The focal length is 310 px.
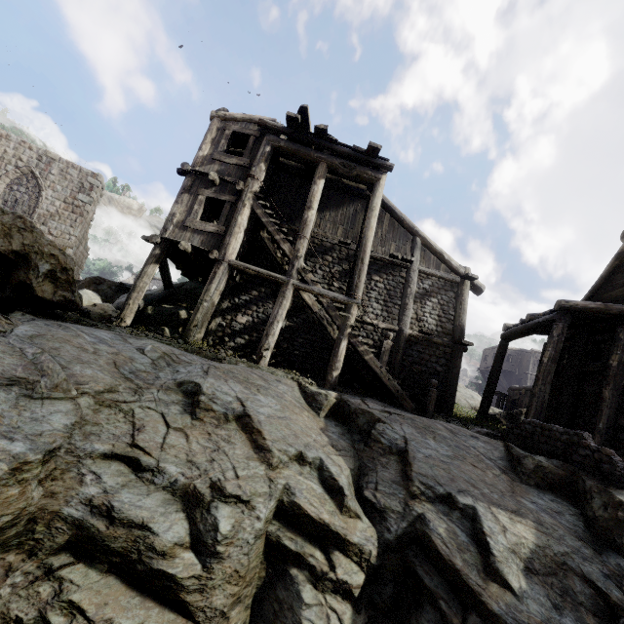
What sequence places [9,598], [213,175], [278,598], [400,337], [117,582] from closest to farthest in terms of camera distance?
[9,598]
[117,582]
[278,598]
[213,175]
[400,337]

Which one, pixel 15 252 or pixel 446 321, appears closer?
pixel 15 252

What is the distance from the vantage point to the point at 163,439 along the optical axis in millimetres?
5117

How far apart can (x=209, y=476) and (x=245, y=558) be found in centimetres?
131

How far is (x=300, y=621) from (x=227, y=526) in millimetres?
1888

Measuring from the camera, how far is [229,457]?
5336mm

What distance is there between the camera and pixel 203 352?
855 centimetres

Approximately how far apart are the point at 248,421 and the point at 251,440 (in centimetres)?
36

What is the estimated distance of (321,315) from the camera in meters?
12.6

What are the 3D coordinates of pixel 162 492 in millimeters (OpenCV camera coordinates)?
(-2271, 2744, 4734)

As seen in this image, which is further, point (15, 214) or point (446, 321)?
point (446, 321)

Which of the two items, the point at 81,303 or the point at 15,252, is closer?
the point at 15,252

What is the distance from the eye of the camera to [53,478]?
414 cm

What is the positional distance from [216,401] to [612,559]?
743cm

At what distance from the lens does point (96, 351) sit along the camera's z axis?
5785 millimetres

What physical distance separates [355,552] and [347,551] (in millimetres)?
165

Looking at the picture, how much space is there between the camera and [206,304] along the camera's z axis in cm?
1015

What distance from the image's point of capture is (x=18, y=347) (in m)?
4.80

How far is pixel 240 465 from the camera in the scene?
5.31 m

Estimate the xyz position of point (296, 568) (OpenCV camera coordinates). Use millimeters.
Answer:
(-254, 4326, 5254)

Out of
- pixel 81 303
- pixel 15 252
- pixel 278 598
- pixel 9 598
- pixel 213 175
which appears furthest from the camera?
pixel 213 175

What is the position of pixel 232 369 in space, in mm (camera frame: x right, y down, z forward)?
(-1843, 1323, 7238)

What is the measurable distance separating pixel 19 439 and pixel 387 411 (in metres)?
7.50
